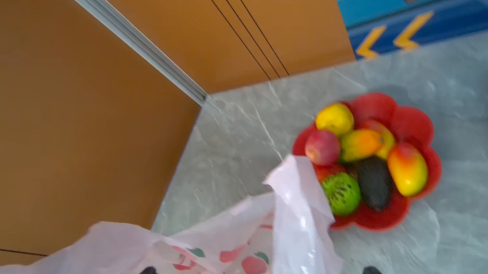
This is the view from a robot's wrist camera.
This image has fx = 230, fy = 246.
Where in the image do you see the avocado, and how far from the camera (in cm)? (375, 183), 37.2 cm
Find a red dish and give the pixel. (407, 122)
